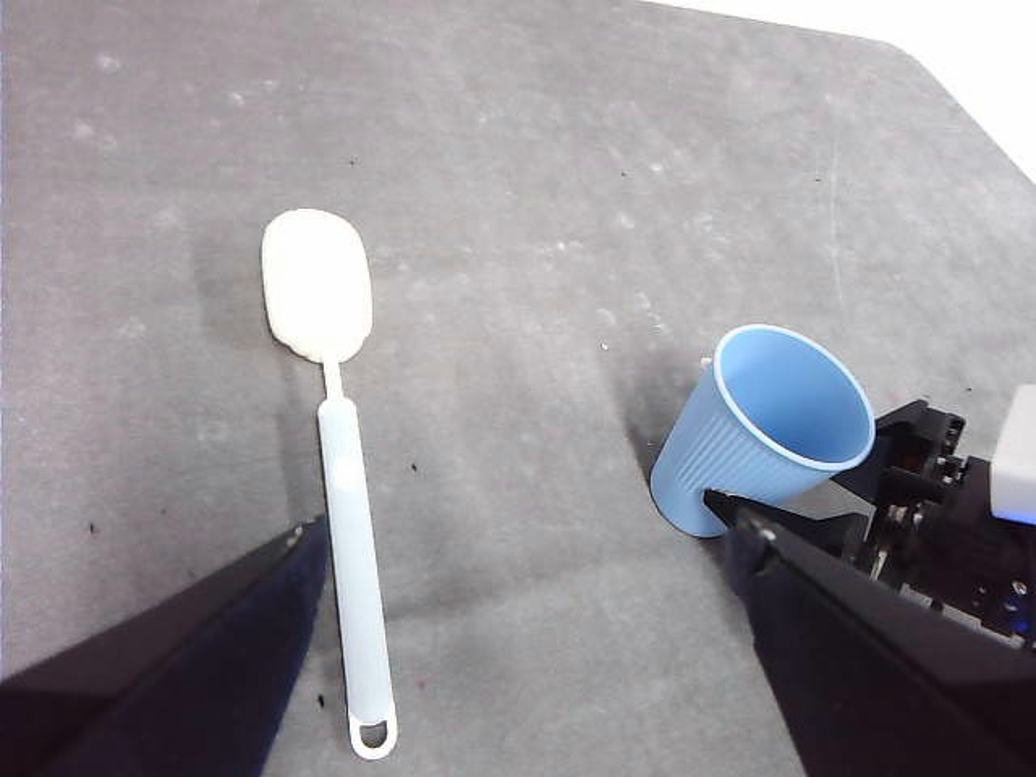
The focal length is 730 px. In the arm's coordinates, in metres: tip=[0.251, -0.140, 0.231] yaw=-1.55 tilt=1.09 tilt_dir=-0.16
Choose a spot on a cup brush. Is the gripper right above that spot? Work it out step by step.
Cup brush: pixel (345, 486)
Going straight down, the gripper lands: below the picture
Gap right in the picture: about -0.026 m
Gap up in the picture: about 0.125 m
Picture right, in the arm's axes = (cos(yaw), sin(yaw)) = (cos(-1.55), sin(-1.55)) = (0.021, -1.000)
Picture up, in the arm's axes = (-sin(yaw), cos(yaw)) = (1.000, 0.021)
Move = gap right * picture right + gap up * picture up = -0.026 * (0.021, -1.000) + 0.125 * (1.000, 0.021) = (0.124, 0.029) m
New position = tip + move = (0.251, -0.140) + (0.124, 0.029) = (0.375, -0.111) m
Length of the move = sqrt(0.124^2 + 0.029^2) = 0.127 m
Lined up (within 0.02 m)? 0.127 >= 0.02, so no
